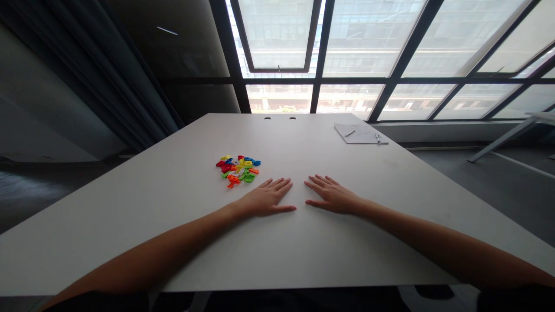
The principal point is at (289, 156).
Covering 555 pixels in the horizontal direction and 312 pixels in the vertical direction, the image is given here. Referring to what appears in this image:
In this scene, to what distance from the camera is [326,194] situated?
36.3 centimetres

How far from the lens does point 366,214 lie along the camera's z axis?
310 mm

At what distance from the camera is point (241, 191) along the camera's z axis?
1.418ft

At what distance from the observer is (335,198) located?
34.7cm

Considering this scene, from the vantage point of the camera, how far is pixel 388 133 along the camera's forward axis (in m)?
1.649

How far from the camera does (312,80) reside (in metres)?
1.387

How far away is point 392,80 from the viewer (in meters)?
1.433

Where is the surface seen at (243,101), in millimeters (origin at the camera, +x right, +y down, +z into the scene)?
(-521, -831, 1553)

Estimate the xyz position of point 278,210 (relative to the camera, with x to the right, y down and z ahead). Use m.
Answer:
(-0.027, 0.189, 0.350)

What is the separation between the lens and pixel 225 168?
0.506 meters

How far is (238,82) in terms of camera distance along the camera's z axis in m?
1.421

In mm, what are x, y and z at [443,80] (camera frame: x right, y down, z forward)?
(1864, -1203, 1629)

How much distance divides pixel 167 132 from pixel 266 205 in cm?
188.1
